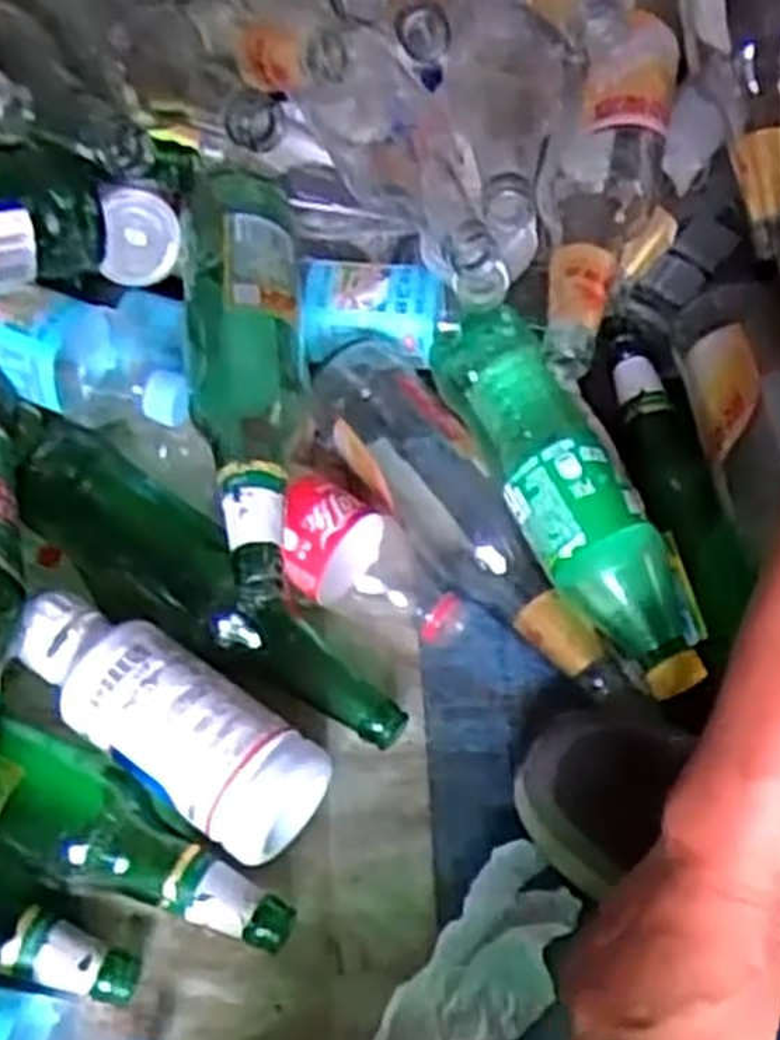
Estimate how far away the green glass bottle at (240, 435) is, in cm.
61.4
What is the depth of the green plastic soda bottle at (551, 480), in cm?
61.1
